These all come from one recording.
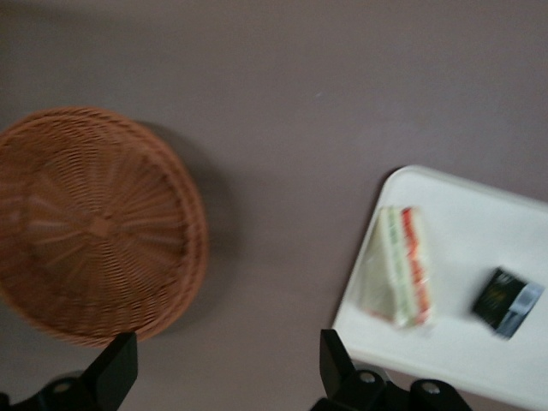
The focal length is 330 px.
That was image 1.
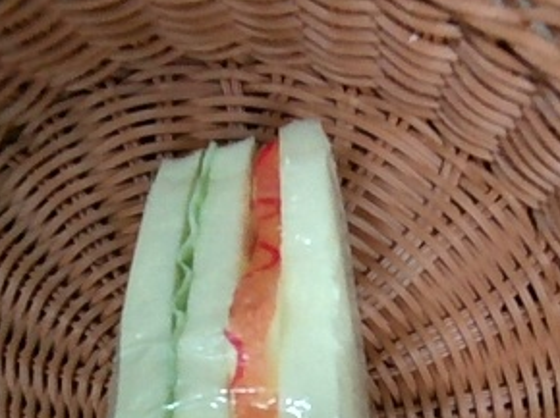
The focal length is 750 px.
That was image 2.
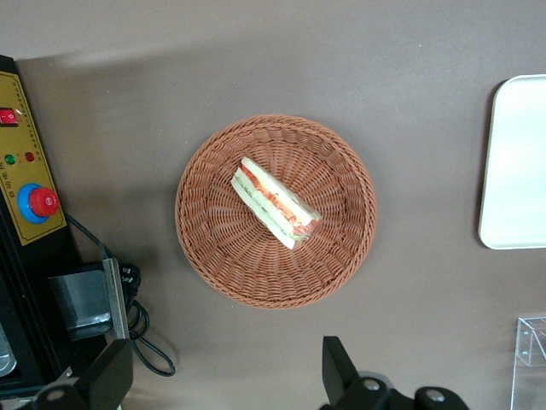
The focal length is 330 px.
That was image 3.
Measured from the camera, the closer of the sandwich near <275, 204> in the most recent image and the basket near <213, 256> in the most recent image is the sandwich.
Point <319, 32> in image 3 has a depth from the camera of 18.4 in.
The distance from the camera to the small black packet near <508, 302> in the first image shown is 15.4 in.
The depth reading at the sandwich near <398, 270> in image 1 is 14.4 in.
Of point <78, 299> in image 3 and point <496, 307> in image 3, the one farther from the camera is point <496, 307> in image 3.
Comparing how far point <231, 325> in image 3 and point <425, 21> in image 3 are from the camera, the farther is point <231, 325> in image 3.
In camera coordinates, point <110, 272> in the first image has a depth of 17.3 in.
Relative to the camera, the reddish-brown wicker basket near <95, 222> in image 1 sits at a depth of 16.8 in.
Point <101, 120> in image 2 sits 8.7 in from the camera.
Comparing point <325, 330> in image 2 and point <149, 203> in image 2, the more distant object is point <149, 203> in image 2.
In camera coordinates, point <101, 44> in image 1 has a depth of 15.7 in.
